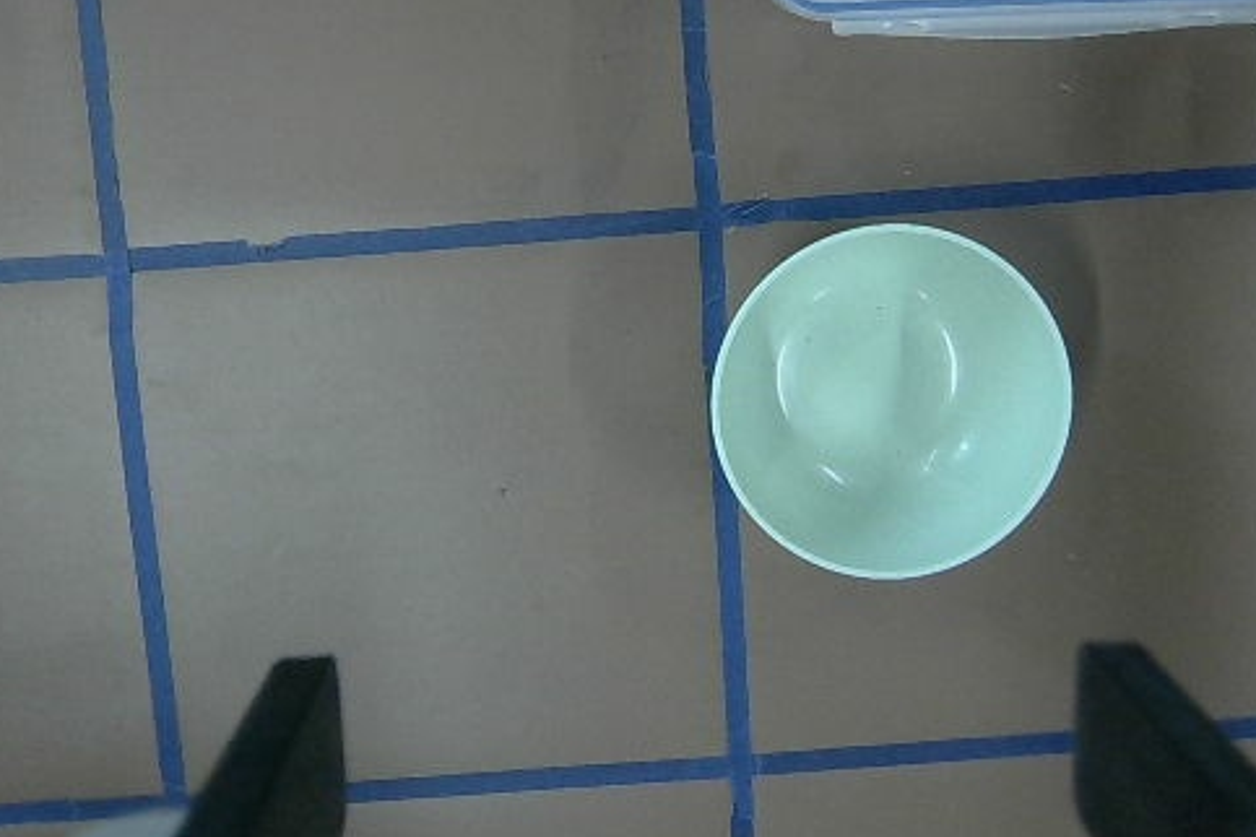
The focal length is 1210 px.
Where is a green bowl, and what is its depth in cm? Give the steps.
Location: (893, 396)
Endpoints: (765, 528), (1018, 274)
Size in pixels = √((1018 − 765)² + (528 − 274)²) = 359 px
Real size ≈ 13.4 cm
Depth = focal length × real size ÷ size in pixels = 1210 × 13.4 ÷ 359 = 45.2 cm
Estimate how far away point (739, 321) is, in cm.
44.3
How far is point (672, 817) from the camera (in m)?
0.524
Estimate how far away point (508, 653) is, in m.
0.515
